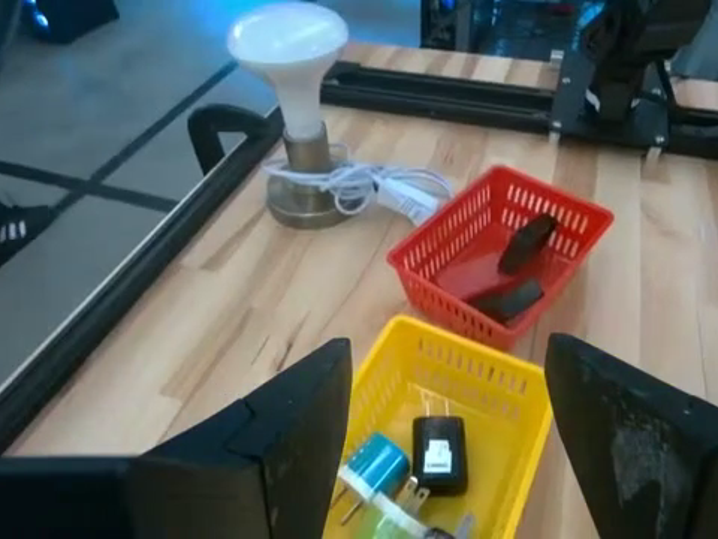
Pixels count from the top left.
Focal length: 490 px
**Please report how much more distance separates the camera from the spot at (229, 66) than from the spot at (609, 360).**
Something like 2.720 metres.

**Please report how much more distance separates the camera from the spot at (160, 237) than from the spot at (220, 487).**
Something like 0.413 metres.

**Please report how much more distance separates the camera from the spot at (112, 193) than from the spot at (373, 50).**
Something like 1.336 metres.

**Give me the depth of the spot at (111, 397).**
Somewhere near 0.368 metres.

**Could you work out the distance between the spot at (111, 397) and the spot at (220, 487)?**
Somewhere around 0.366 metres.

**What's the spatial distance between the spot at (229, 66) and the spot at (112, 193)?**
Straight line: 1.151 metres.

